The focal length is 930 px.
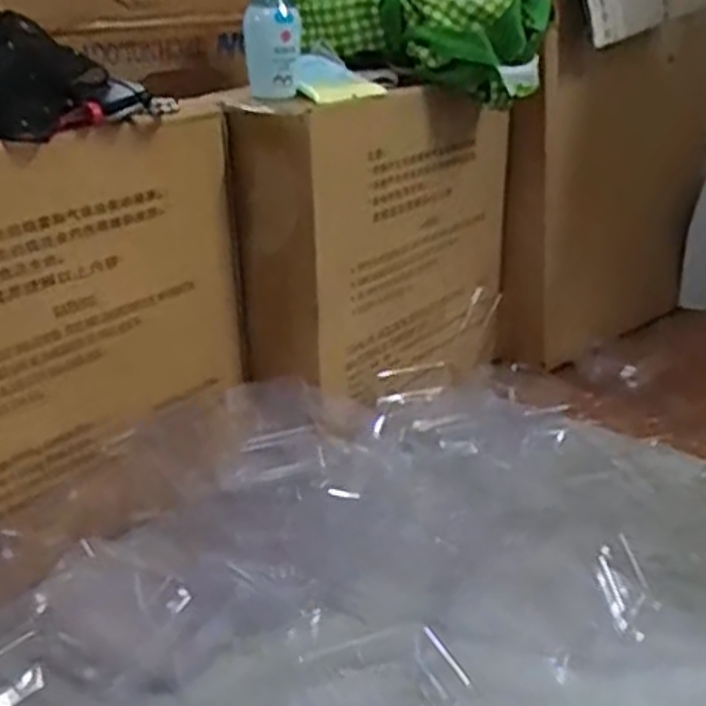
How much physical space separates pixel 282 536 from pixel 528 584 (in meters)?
0.15

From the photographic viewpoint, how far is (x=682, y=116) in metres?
1.00

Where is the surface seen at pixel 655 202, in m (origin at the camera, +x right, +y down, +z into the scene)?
(0.336, -0.168, 1.027)

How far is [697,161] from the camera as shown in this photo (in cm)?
106.7

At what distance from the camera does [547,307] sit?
0.88 metres

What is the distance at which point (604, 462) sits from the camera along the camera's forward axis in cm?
71.0

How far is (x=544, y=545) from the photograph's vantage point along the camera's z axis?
1.995 ft

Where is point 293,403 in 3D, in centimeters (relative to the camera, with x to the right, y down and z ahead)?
(-3.9, 3.3, 61.8)

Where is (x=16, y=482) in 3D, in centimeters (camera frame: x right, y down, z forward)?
(-20.3, 7.8, 56.8)

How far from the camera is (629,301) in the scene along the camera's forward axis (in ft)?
3.41

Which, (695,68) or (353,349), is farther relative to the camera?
(695,68)

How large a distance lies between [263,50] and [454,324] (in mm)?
302

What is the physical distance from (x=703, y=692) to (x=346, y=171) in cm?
38.9

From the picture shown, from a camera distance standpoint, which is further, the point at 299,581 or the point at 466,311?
the point at 466,311

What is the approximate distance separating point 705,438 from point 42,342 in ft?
1.77

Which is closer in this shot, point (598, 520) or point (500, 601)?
point (500, 601)

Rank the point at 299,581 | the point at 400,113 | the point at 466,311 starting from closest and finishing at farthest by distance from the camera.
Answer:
1. the point at 299,581
2. the point at 400,113
3. the point at 466,311

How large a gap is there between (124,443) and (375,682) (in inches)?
9.47

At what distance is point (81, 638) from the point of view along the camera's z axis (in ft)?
1.76

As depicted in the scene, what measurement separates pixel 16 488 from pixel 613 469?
0.42m

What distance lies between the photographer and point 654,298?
107.9 cm

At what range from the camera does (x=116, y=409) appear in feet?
2.03

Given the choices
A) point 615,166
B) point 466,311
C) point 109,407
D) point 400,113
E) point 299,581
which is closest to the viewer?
point 299,581
